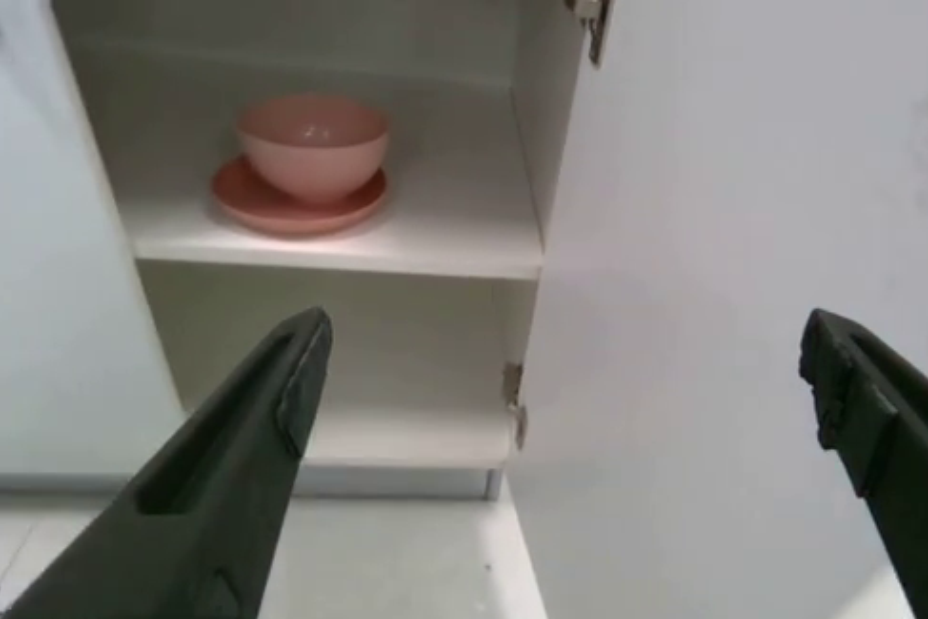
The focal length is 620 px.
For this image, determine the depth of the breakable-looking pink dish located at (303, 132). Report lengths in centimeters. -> 62.6 centimeters
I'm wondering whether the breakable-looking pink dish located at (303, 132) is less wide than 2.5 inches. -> No
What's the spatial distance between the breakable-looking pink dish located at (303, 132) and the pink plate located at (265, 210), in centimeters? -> 11.5 centimeters
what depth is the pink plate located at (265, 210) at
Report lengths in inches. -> 22.1 inches
